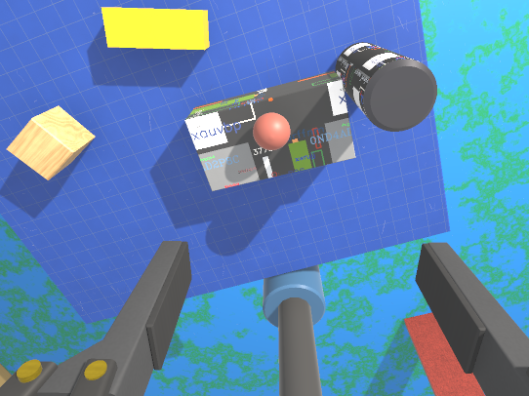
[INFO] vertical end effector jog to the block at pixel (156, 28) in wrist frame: 7.8 centimeters up.
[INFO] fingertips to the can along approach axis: 14.1 centimeters.
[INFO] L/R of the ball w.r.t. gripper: Left.
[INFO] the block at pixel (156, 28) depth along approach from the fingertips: 24.2 centimeters.
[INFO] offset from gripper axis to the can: 6.7 centimeters right, 4.2 centimeters up.
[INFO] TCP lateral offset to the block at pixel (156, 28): 12.4 centimeters left.
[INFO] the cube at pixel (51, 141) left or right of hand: Left.
